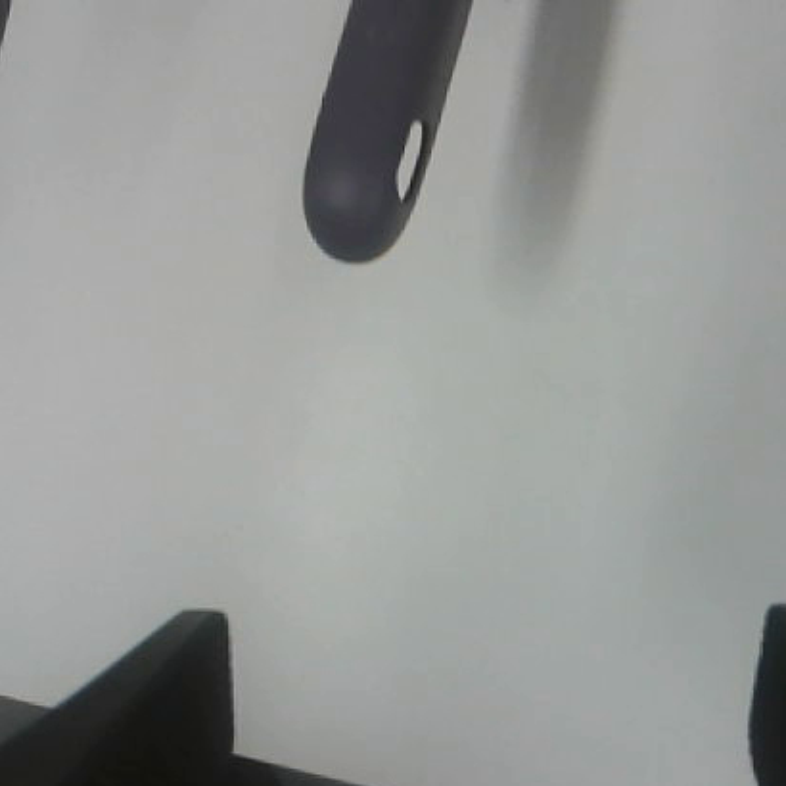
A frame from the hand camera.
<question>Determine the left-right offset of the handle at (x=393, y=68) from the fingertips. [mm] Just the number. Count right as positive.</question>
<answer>-21</answer>
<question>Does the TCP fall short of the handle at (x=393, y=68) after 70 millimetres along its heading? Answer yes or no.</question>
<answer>Yes.</answer>
